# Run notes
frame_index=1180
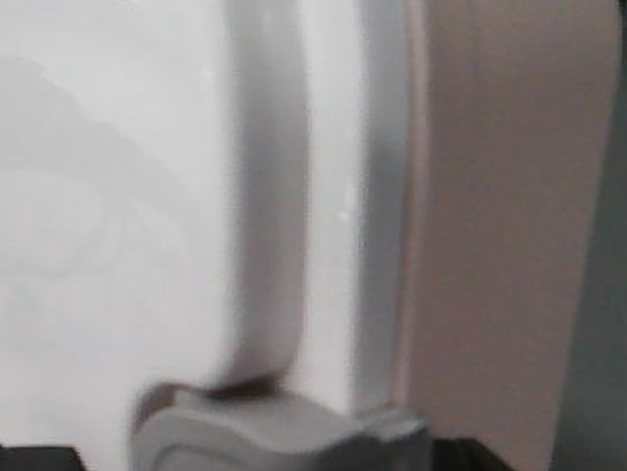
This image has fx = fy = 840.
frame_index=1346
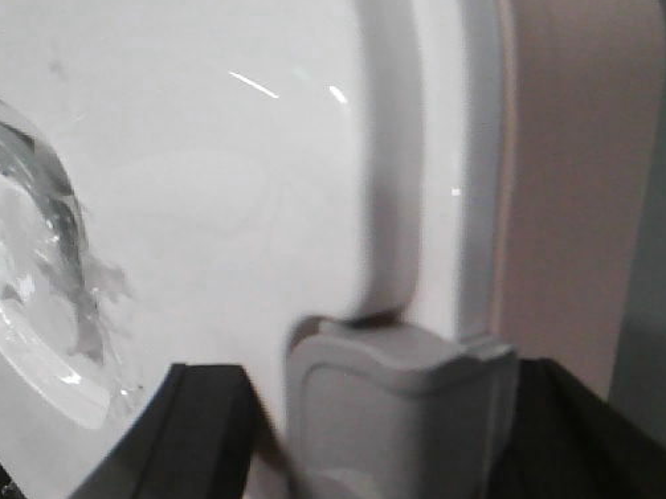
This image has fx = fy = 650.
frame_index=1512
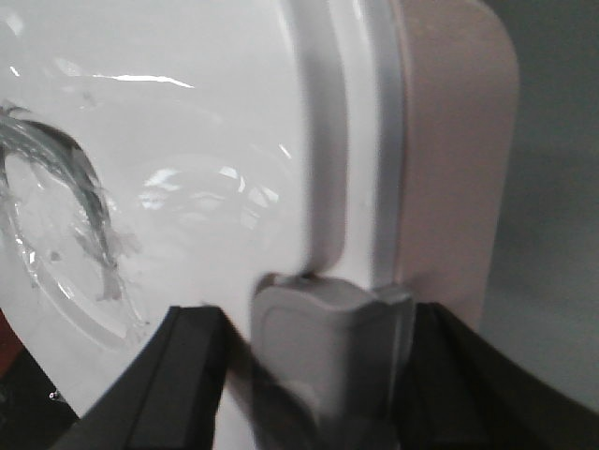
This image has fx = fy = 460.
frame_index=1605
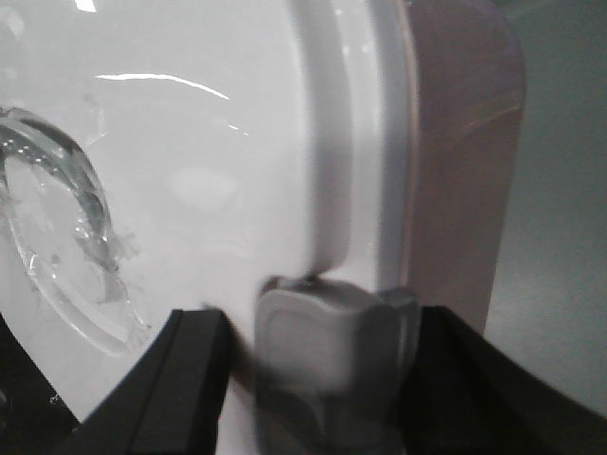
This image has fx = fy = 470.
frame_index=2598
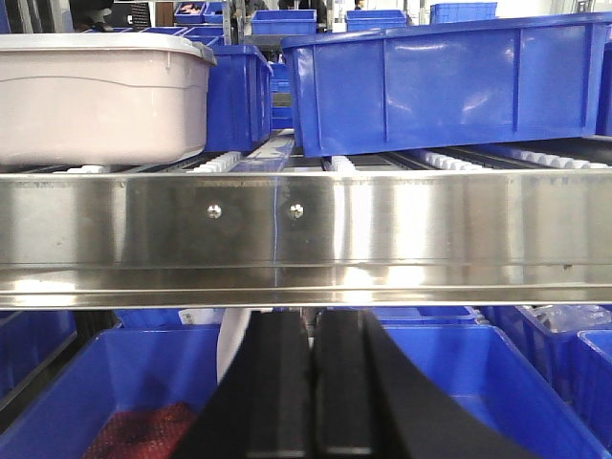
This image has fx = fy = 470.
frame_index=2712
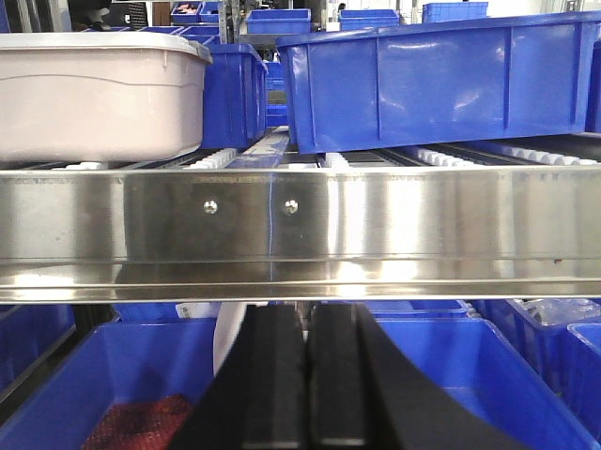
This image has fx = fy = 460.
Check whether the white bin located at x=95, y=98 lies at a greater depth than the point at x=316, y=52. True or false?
False.
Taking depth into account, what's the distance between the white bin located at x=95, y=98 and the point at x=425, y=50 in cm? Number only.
44.5
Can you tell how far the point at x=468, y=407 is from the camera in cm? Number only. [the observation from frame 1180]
11.3
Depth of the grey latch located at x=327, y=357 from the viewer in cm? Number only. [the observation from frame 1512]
8.4
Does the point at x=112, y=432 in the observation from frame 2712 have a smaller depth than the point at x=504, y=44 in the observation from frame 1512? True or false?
False.
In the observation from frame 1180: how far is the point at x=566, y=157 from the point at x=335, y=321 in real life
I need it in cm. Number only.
4.1
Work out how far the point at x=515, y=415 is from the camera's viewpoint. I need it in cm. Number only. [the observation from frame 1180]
12.2
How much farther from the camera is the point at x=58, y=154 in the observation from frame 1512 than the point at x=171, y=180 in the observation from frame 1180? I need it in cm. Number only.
5.3
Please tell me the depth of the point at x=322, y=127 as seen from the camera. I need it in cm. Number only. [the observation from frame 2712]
69.7
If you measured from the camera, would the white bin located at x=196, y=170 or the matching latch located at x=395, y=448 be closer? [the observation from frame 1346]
matching latch
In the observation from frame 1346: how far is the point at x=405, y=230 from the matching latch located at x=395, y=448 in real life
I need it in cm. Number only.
2.8
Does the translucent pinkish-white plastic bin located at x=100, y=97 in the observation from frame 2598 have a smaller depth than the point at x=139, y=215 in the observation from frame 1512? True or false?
False.
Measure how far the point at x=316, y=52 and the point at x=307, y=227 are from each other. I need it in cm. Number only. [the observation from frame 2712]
40.4
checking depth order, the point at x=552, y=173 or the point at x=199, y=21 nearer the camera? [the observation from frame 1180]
point at x=199, y=21
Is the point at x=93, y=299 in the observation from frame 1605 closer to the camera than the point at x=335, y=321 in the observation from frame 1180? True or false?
False.
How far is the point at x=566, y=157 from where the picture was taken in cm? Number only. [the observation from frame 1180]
11.4
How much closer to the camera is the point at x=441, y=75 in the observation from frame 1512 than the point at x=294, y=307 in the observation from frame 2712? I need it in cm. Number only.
2.9
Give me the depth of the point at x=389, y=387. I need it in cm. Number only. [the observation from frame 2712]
7.6
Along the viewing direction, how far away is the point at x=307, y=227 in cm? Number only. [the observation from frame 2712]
33.5
